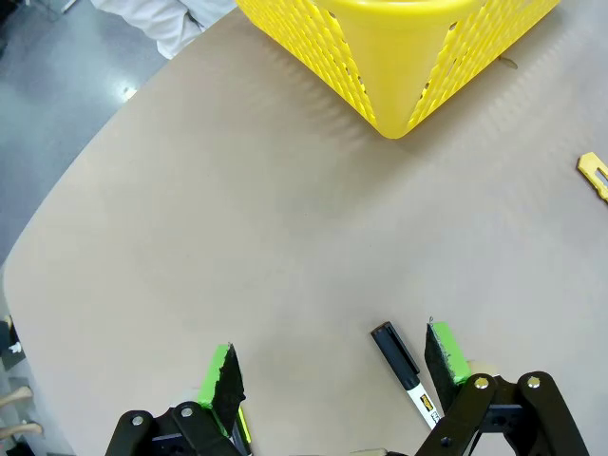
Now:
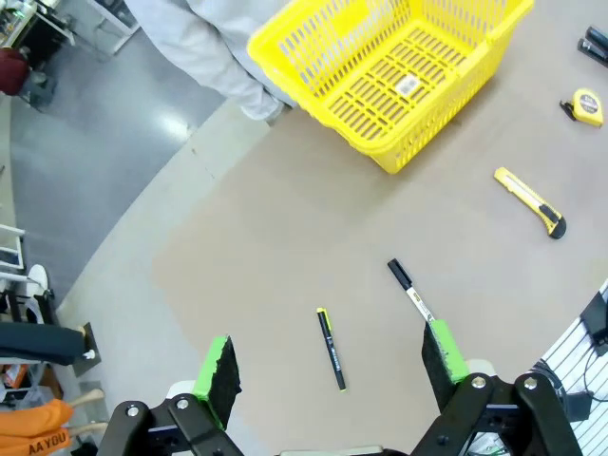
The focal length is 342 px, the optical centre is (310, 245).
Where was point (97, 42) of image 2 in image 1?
[50, 1]
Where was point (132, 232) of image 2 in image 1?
[59, 210]
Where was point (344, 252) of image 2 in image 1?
[279, 296]
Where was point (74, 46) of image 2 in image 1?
[29, 6]
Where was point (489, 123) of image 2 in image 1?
[561, 74]
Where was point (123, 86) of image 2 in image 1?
[68, 46]
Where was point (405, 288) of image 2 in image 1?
[402, 383]
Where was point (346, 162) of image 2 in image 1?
[295, 112]
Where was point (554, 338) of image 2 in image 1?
out of view
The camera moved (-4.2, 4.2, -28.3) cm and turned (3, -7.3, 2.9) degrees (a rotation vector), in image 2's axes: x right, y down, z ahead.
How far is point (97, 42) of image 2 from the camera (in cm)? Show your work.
Same point in image 1: (50, 1)
Lens distortion: too large to triangulate
Depth by eye ≈ 242.8 cm
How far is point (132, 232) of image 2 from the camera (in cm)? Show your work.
Same point in image 1: (59, 210)
Lens distortion: too large to triangulate
Depth by eye ≈ 192.9 cm
